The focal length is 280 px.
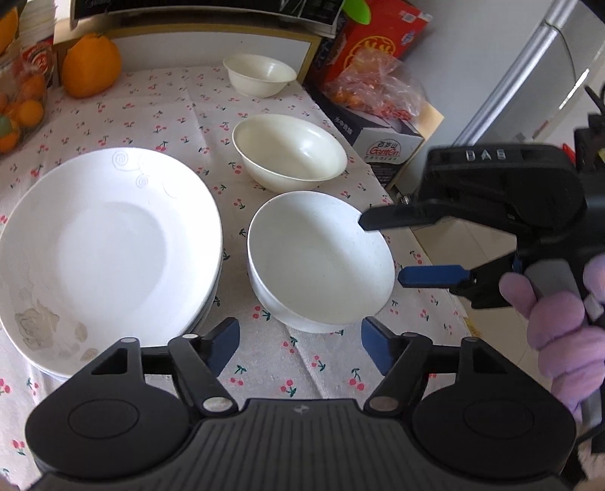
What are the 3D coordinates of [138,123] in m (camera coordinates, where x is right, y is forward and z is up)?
(-0.194, 0.270, 0.160)

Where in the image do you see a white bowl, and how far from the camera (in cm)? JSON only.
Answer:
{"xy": [321, 260], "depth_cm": 21.4}

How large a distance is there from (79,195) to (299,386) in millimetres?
229

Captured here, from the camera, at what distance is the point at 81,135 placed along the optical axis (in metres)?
0.232

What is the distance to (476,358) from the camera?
79 mm

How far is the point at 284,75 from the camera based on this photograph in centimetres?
37.9

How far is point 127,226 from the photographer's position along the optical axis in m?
0.185

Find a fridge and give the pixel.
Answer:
[529,87]

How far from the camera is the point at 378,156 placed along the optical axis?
2.304 feet

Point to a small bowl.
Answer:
(261,74)

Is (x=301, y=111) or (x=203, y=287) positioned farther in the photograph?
(x=301, y=111)

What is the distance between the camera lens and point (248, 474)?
38mm

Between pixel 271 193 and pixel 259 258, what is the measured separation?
0.104 meters

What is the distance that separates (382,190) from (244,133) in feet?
0.587

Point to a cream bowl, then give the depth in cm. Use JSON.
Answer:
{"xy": [289, 150], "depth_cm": 30.4}

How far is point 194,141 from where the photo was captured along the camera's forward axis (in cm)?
28.0

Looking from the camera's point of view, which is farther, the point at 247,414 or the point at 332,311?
the point at 332,311

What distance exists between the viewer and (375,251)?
21.3 centimetres

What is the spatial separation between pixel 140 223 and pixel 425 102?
728 mm

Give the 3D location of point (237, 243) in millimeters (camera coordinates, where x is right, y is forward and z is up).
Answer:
(-52, 231, 11)

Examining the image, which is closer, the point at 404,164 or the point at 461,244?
the point at 404,164
